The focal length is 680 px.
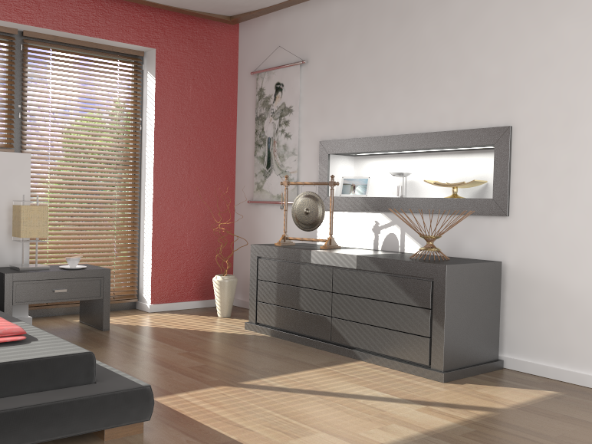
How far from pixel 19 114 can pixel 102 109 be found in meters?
0.63

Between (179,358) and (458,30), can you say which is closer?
(179,358)

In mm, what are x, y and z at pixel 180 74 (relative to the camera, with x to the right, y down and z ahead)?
(-942, -1201, 5535)

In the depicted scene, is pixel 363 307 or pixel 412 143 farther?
pixel 412 143

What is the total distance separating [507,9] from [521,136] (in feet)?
2.41

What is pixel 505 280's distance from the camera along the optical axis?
12.7ft

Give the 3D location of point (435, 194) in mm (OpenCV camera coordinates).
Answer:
(934, -185, 4582)

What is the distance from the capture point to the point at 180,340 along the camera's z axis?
14.4 feet

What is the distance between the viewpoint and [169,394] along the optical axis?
3.15 meters

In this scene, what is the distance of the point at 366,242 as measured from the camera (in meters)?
4.72

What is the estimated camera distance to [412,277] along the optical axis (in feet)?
12.2

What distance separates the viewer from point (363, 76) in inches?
187

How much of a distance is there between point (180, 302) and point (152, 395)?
3.01m

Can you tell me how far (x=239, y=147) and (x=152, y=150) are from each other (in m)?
0.81

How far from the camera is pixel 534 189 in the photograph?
12.3ft

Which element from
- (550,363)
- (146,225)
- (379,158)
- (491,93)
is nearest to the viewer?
(550,363)

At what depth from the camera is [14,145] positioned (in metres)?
4.91

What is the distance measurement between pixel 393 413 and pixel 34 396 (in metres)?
1.48

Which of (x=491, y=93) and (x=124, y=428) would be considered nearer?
(x=124, y=428)

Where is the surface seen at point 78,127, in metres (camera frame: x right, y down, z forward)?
(-1.67, -0.72, 5.19)

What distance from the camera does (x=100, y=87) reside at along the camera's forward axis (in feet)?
17.5

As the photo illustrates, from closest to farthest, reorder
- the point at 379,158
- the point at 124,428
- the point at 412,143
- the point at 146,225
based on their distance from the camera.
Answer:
the point at 124,428
the point at 412,143
the point at 379,158
the point at 146,225

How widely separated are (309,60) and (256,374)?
262cm
